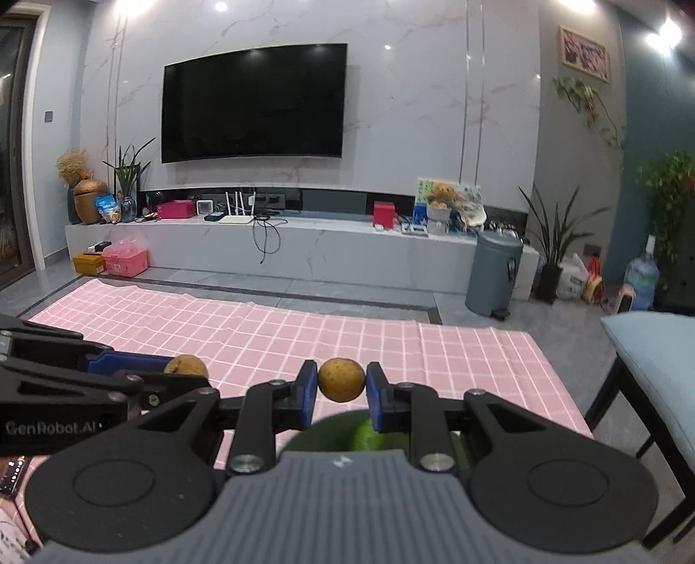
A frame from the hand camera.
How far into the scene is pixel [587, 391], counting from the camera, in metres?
1.038m

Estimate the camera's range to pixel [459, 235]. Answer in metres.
1.754m

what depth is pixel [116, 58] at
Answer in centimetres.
152.6cm

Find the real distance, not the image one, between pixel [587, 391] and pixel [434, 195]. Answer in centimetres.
132.9cm

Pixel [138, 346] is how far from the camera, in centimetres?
50.5cm

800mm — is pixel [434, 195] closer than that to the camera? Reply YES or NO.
NO

